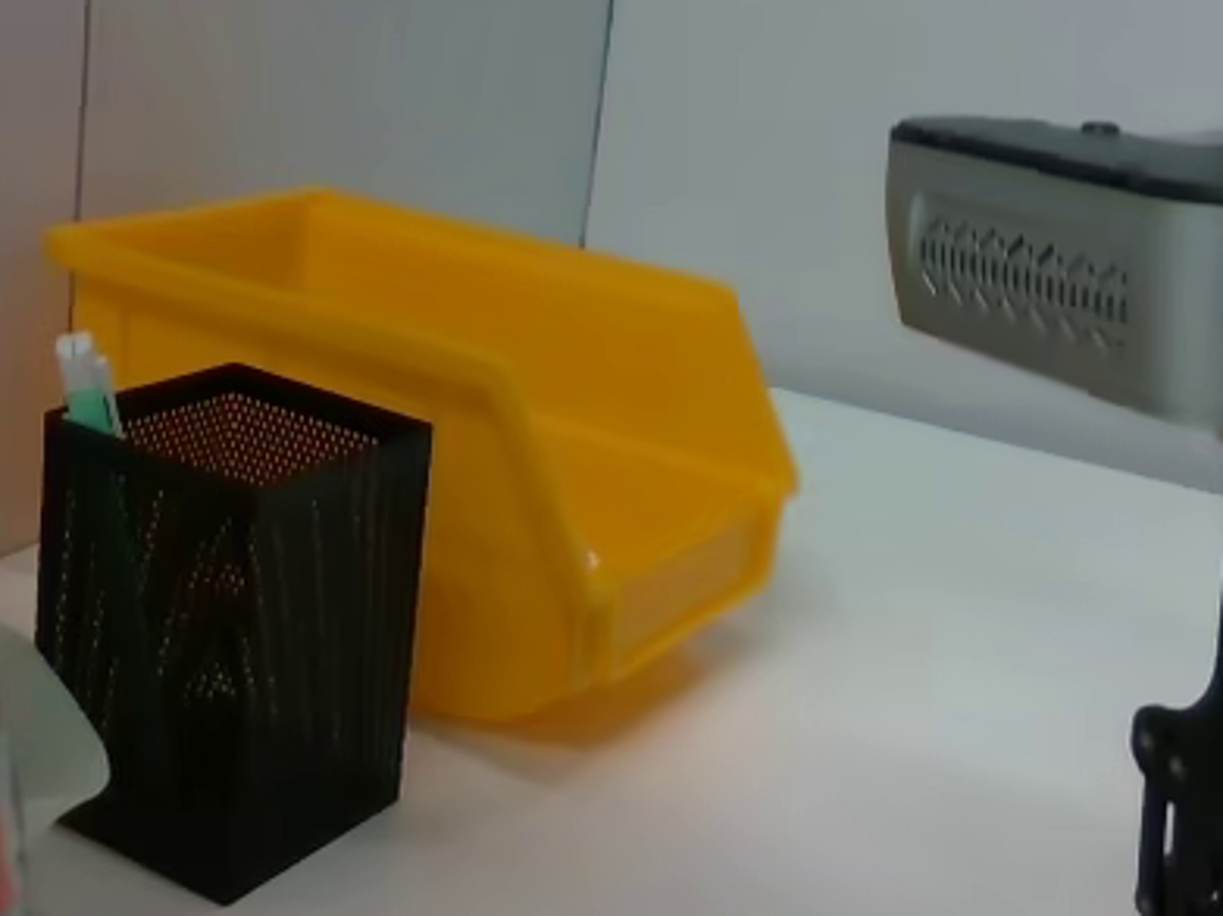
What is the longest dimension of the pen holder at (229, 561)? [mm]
140 millimetres
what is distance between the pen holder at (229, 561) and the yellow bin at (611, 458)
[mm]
240 millimetres
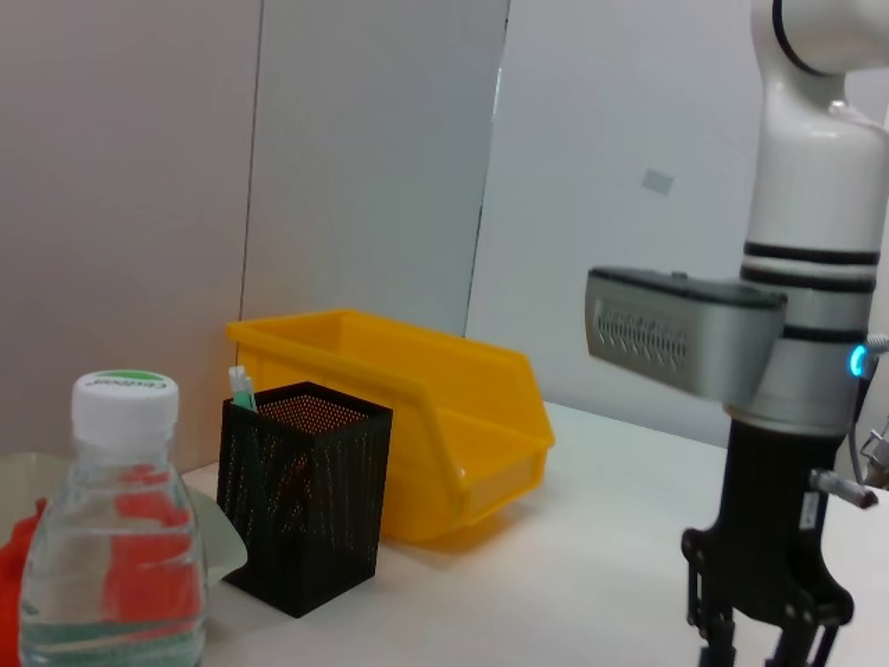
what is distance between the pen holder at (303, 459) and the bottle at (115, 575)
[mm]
185 millimetres
